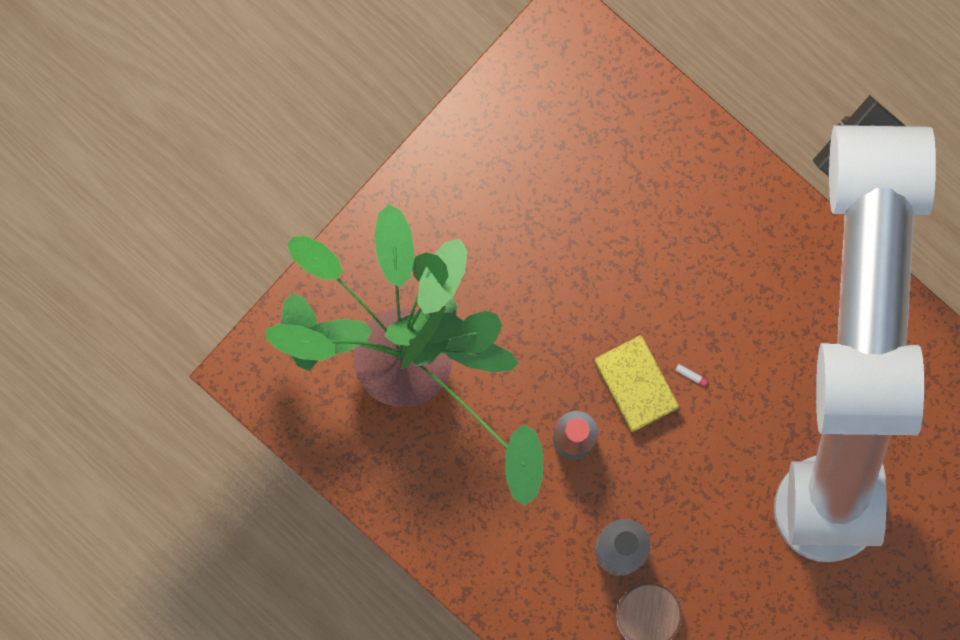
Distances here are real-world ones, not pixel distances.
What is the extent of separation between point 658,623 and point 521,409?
0.33m

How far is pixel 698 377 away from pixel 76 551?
3.596 ft

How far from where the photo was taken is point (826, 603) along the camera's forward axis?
457.0 centimetres

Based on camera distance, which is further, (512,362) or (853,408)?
(512,362)

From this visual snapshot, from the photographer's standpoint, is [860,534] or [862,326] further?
[860,534]

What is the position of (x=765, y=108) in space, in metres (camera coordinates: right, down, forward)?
(0.428, -0.317, 5.265)

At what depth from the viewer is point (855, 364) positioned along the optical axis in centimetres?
407.6

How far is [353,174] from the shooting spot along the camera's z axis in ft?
17.23

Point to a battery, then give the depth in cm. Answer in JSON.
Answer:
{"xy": [691, 375], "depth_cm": 459.1}

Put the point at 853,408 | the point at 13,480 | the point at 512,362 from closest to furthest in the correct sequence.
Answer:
the point at 853,408 → the point at 512,362 → the point at 13,480

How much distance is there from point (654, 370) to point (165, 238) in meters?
0.99

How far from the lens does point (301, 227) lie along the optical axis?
5241 millimetres

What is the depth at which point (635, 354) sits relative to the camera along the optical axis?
4567mm

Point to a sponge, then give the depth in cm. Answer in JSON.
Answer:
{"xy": [636, 384], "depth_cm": 456.3}

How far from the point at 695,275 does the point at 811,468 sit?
33.2 cm

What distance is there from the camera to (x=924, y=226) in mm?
5246

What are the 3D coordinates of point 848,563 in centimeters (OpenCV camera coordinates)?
(48.0, 31.7, 457.6)

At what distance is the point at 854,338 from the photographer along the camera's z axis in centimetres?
410.0

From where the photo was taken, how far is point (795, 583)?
4.57 meters
